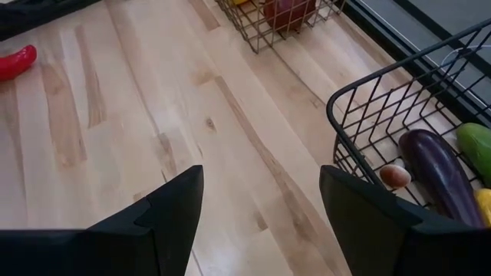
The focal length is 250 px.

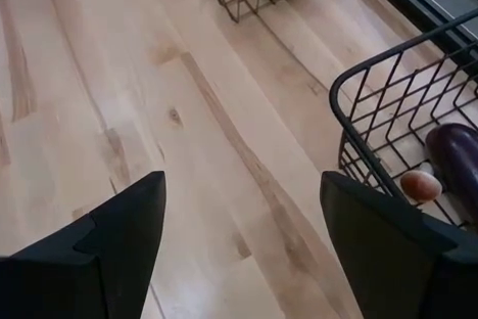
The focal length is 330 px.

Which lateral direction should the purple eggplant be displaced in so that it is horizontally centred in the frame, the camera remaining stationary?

left

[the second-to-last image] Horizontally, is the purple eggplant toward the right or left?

right

